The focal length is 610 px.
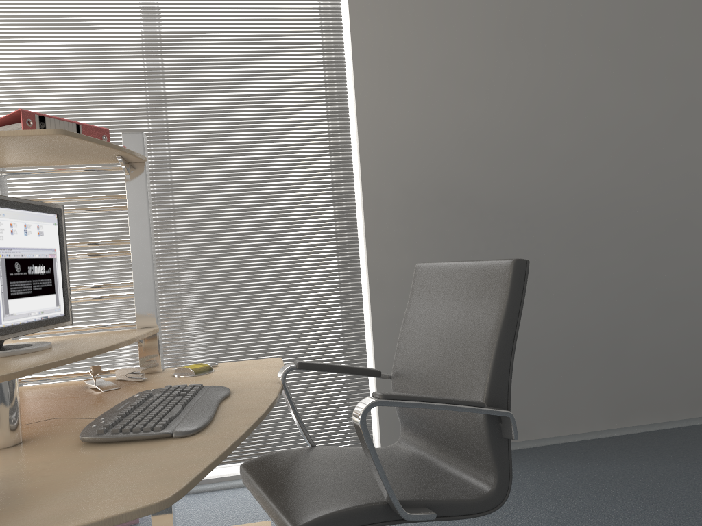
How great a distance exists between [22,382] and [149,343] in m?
0.43

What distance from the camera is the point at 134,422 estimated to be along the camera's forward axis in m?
1.31

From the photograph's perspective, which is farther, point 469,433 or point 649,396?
point 649,396

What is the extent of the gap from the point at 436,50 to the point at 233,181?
4.13 ft

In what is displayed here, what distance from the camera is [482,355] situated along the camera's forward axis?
1.48 m

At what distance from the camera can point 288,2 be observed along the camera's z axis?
3.12 metres

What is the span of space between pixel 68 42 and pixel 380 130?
1.57 m

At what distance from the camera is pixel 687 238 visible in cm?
344

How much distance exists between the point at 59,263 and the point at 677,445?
2992 mm

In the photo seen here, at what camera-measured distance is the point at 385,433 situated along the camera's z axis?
123 inches

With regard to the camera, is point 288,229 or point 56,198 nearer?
point 56,198

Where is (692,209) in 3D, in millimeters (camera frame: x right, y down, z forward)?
(1932, -305, 3444)

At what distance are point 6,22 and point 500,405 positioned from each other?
2864mm

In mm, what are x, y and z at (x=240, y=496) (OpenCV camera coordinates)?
(-517, 1094, 2841)

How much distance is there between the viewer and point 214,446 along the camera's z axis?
1183 mm

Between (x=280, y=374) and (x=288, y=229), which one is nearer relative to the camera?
(x=280, y=374)

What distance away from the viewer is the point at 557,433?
3293 millimetres

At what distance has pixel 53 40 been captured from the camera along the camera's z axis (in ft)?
9.55

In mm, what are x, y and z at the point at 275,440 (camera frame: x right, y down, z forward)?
(-385, 901, 3090)

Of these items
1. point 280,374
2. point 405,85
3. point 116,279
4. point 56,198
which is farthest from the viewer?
point 405,85

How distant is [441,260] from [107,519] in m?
2.48

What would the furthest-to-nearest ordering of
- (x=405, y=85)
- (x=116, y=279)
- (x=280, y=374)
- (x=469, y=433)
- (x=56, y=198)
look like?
(x=405, y=85) → (x=116, y=279) → (x=56, y=198) → (x=280, y=374) → (x=469, y=433)

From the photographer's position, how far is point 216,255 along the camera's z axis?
304 centimetres
